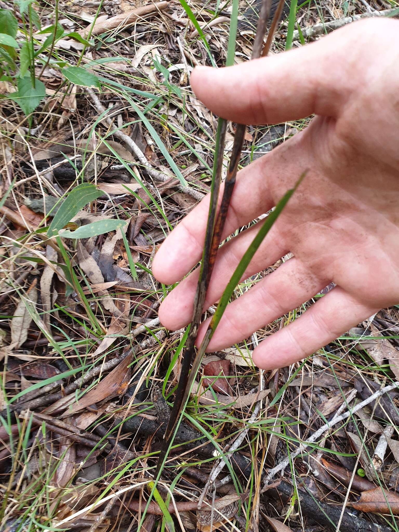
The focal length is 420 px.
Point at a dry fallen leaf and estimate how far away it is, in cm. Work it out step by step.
Position in the image: (94, 276)
Edges: (78, 243), (116, 315)
Apparent size = sqrt((116 - 78)**2 + (315 - 243)**2) = 81 px
Actual size ~ 6.1 cm
Distance from the camera = focal length * actual size / apparent size = 420 * 6.1 / 81 = 31.6 cm
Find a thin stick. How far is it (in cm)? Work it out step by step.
Position in the image: (197, 302)
Edges: (157, 478), (226, 124)
Apparent size = sqrt((226 - 157)**2 + (478 - 124)**2) = 361 px
Actual size ~ 19.7 cm
Distance from the camera = focal length * actual size / apparent size = 420 * 19.7 / 361 = 22.9 cm
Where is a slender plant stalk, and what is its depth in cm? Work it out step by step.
Position in the image: (234, 284)
Edges: (182, 400), (305, 172)
Apparent size = sqrt((305 - 182)**2 + (400 - 172)**2) = 259 px
Actual size ~ 11.8 cm
Distance from the camera = focal length * actual size / apparent size = 420 * 11.8 / 259 = 19.1 cm
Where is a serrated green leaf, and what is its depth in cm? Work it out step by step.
Position in the image: (93, 228)
Edges: (59, 235), (126, 222)
Apparent size = sqrt((126 - 59)**2 + (235 - 222)**2) = 68 px
Actual size ~ 4.3 cm
Distance from the camera = focal length * actual size / apparent size = 420 * 4.3 / 68 = 26.6 cm
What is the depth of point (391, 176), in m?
0.23
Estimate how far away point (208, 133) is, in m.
0.41
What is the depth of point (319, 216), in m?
0.25
